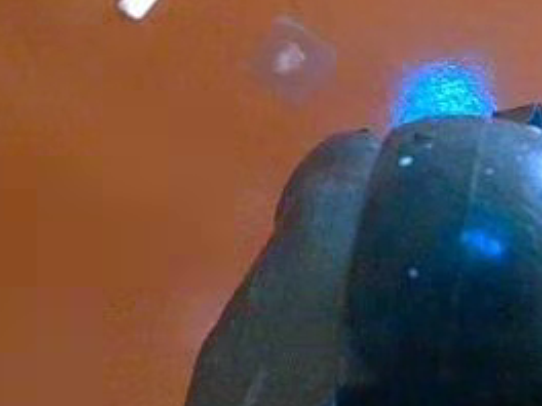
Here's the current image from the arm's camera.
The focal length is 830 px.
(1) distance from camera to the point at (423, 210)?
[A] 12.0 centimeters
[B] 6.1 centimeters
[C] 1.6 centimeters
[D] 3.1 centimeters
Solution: B
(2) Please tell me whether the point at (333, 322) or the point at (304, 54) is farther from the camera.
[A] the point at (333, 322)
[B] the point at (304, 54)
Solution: B
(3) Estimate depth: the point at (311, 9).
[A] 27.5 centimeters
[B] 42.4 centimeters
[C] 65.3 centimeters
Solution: C
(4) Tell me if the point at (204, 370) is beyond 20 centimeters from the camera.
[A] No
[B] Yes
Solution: A
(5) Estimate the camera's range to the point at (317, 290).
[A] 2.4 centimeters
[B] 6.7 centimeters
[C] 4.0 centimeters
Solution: B
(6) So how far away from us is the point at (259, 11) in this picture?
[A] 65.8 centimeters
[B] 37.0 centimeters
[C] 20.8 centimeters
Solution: A
